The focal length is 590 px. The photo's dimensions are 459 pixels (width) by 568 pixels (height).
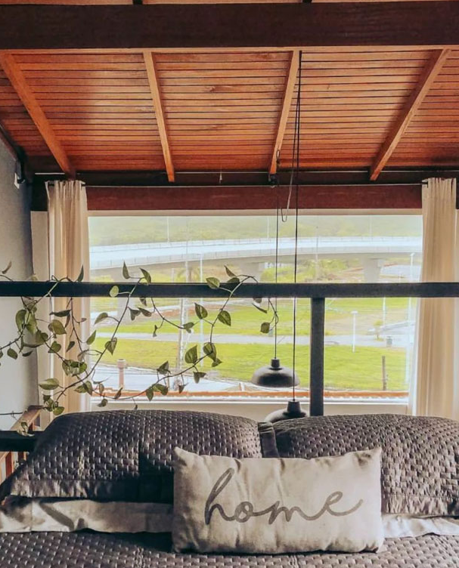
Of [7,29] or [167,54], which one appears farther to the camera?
[167,54]

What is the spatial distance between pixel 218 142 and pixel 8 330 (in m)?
2.23

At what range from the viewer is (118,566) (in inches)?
45.8

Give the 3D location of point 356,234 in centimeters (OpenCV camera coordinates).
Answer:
(115, -44, 547)

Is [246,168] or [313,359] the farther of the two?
[246,168]

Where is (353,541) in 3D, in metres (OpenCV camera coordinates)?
(0.26, 0.55, 1.24)

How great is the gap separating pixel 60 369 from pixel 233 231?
1.99m

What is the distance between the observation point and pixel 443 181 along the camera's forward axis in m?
5.09

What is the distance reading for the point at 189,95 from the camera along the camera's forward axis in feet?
13.2

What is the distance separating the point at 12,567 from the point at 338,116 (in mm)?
3877

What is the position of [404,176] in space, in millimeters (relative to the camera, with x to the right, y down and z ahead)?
(1497, -915, 5213)

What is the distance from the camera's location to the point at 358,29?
301 centimetres

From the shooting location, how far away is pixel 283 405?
5.04 m

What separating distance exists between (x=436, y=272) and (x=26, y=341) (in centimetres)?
345

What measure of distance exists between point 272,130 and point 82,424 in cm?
348

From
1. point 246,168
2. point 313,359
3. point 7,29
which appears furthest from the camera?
point 246,168

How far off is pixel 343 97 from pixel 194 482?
3.42 metres

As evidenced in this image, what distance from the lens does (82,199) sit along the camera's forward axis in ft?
16.4

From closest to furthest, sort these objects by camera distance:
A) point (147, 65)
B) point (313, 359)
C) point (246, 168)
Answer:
point (313, 359) → point (147, 65) → point (246, 168)

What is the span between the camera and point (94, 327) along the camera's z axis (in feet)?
16.6

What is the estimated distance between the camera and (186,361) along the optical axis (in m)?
1.53

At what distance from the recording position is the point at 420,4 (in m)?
2.99

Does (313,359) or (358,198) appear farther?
(358,198)
